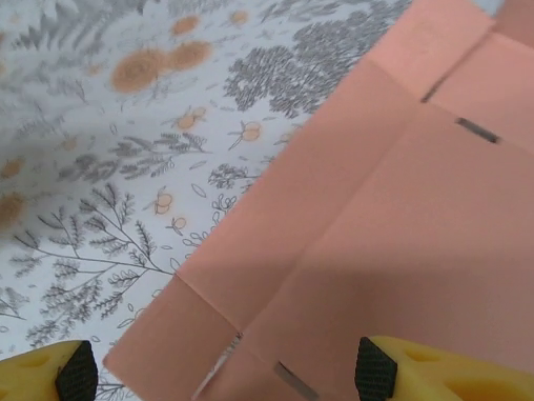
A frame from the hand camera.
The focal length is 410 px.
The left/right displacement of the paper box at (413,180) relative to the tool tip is 84 mm right.
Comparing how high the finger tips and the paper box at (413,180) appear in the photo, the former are lower.
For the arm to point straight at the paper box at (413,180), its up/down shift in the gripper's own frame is 4 mm up.
